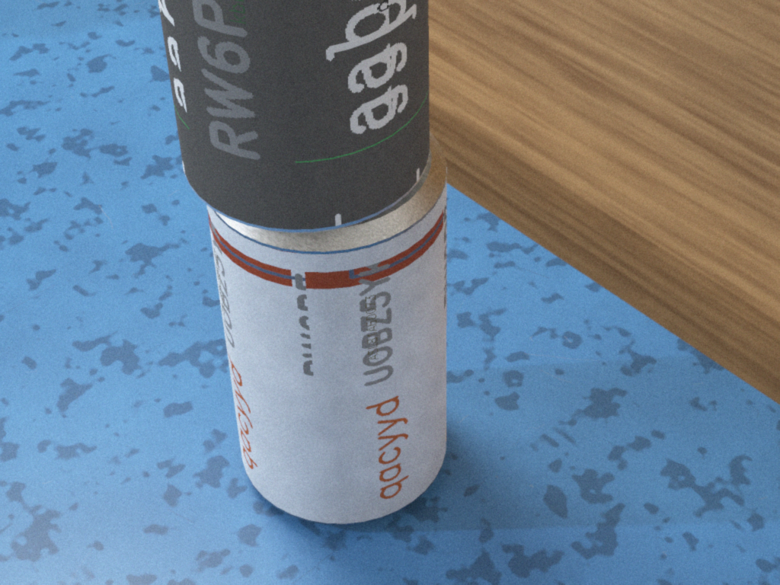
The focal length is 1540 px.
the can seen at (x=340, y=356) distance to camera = 42.1 centimetres
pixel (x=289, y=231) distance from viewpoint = 38.8 centimetres
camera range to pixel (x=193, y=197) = 59.4 centimetres
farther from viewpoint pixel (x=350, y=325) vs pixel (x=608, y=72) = pixel (x=608, y=72)
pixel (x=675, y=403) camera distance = 51.2 centimetres
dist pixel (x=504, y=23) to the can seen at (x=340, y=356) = 23.6 centimetres
